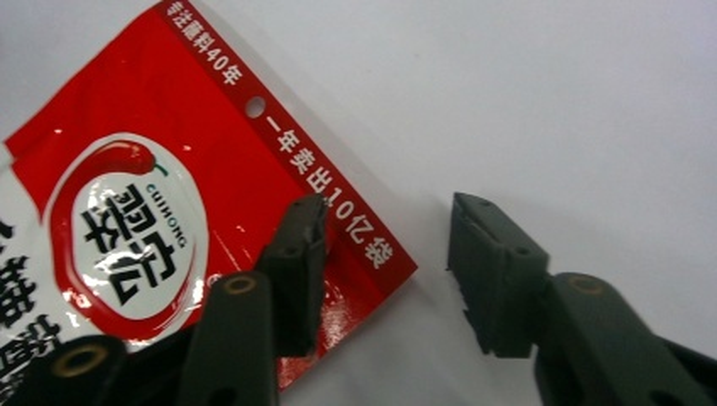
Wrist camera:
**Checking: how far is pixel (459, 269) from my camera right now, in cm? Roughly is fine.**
Pixel (459, 269) sits about 9 centimetres away.

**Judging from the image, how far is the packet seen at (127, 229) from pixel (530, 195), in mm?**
Looks like 137 millimetres.

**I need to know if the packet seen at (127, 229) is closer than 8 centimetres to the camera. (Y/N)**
N

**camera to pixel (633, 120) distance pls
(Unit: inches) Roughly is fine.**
Its depth is about 4 inches.

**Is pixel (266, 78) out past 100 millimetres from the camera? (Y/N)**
Y

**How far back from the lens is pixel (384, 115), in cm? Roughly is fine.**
About 13 centimetres.

